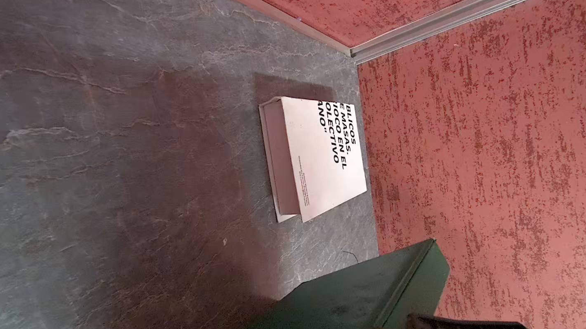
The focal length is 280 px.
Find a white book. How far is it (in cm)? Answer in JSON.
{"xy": [311, 136], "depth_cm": 40.0}
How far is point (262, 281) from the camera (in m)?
0.363
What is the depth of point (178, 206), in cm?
27.9
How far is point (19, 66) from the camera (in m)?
0.193
